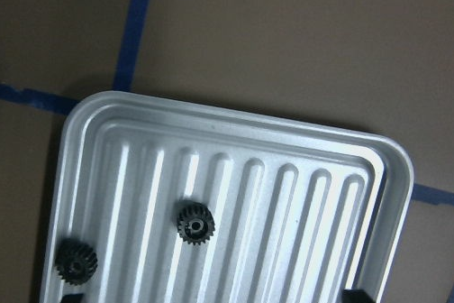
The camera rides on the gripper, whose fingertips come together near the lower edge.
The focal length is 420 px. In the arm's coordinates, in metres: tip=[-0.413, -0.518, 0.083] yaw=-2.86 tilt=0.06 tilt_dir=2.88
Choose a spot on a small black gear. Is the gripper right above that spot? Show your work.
Small black gear: pixel (195, 222)
Where the gripper would land: (194, 233)
Offset right in the picture: about 0.001 m
Offset up in the picture: about 0.006 m
Picture right, in the arm's axes = (cos(yaw), sin(yaw)) = (cos(-2.86), sin(-2.86)) = (-0.961, -0.278)
Picture up, in the arm's axes = (-sin(yaw), cos(yaw)) = (0.278, -0.961)
Move = offset right * picture right + offset up * picture up = 0.001 * (-0.961, -0.278) + 0.006 * (0.278, -0.961) = (0.001, -0.006) m
Goal = tip + move = (-0.413, -0.518) + (0.001, -0.006) = (-0.412, -0.524) m
Distance to move = sqrt(0.001^2 + (-0.006)^2) = 0.006 m
Lined up (within 0.02 m)? 0.006 < 0.02, so yes
